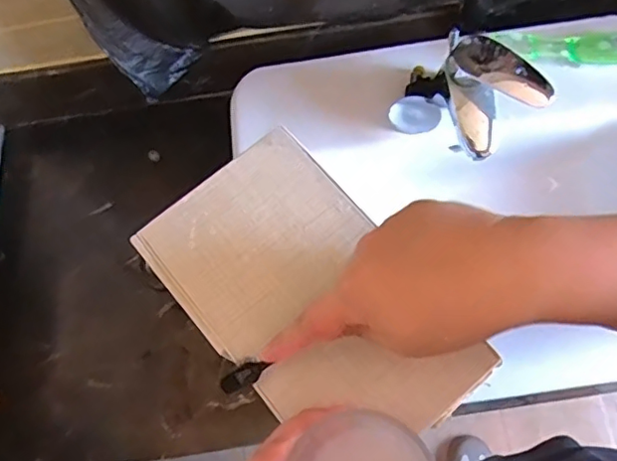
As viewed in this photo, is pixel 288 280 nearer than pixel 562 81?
Yes

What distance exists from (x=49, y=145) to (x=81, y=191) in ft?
0.311

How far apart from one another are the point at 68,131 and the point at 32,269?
21.5 cm

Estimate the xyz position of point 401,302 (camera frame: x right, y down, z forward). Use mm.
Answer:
(48, 37, 296)

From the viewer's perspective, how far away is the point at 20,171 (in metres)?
0.810

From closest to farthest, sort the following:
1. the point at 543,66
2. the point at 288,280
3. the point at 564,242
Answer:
the point at 564,242 → the point at 288,280 → the point at 543,66

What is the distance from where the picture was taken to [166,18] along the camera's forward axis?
669 mm

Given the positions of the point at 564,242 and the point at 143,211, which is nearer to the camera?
the point at 564,242

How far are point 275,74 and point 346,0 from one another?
0.124 meters

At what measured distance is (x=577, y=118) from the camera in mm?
711

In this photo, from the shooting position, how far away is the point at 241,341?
375 mm

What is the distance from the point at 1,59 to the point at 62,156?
0.145m

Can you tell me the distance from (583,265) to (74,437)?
61.4 centimetres

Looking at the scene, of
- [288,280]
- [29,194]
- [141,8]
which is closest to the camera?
[288,280]

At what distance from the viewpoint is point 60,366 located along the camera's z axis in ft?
2.314

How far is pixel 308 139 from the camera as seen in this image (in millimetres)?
726

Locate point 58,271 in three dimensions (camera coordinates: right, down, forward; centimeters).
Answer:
(-32.4, 5.4, 75.0)

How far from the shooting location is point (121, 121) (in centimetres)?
83.5

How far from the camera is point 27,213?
77.6cm

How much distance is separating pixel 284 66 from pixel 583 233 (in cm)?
52.2

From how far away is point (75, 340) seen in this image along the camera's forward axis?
0.725 meters

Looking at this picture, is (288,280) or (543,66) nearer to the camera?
(288,280)

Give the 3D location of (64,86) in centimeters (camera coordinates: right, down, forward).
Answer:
(-34.6, -20.4, 81.9)
